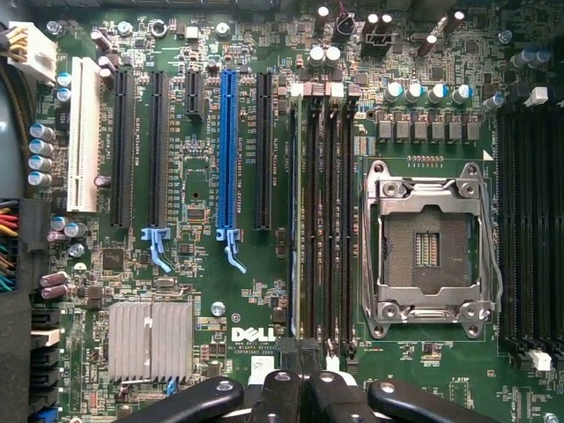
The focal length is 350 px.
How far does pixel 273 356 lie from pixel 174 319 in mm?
61

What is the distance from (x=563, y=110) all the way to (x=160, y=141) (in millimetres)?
236

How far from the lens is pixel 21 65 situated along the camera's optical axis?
0.184 meters

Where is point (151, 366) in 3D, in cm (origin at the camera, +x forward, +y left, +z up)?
(19.3, 7.3, -8.4)

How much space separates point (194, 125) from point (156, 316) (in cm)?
11.2

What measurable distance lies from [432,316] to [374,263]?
0.146 ft

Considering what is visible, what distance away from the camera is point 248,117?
0.206 meters

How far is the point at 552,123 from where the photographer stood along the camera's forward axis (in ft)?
0.676

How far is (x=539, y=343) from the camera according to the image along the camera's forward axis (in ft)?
0.635

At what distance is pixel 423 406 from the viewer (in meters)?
0.079

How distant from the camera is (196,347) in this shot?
0.657 ft

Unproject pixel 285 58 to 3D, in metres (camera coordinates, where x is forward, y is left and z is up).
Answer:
(0.208, -0.003, 0.094)

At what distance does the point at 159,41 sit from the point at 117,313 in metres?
0.161

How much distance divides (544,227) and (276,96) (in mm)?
177

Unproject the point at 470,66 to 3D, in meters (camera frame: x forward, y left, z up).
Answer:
(0.209, -0.115, 0.091)

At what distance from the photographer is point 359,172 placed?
0.205 meters

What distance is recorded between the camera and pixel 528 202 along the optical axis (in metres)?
0.204

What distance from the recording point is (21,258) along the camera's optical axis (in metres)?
0.179
